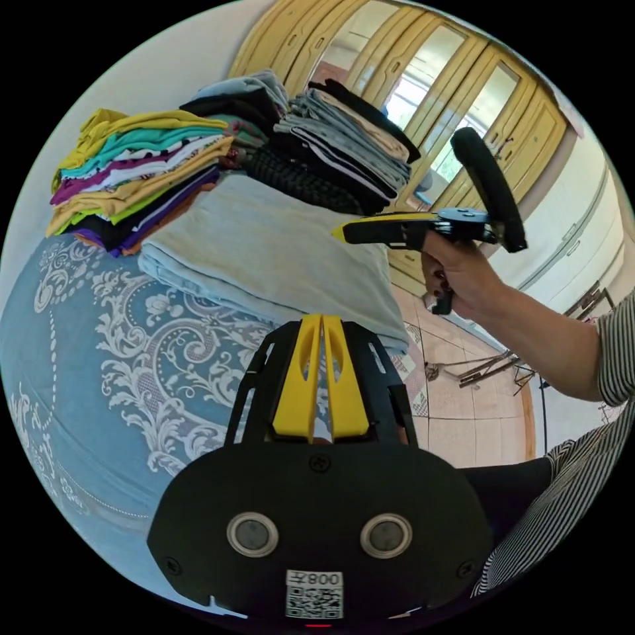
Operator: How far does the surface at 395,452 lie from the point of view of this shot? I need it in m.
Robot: Maybe 0.049 metres.
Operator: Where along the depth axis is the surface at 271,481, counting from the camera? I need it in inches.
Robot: Close to 1.7 inches.
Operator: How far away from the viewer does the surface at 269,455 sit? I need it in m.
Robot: It's 0.049 metres away.
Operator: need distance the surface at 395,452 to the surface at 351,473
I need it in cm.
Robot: It comes to 1.6 centimetres.
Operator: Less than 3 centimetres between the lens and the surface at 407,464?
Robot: No
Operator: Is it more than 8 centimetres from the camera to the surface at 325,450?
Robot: No
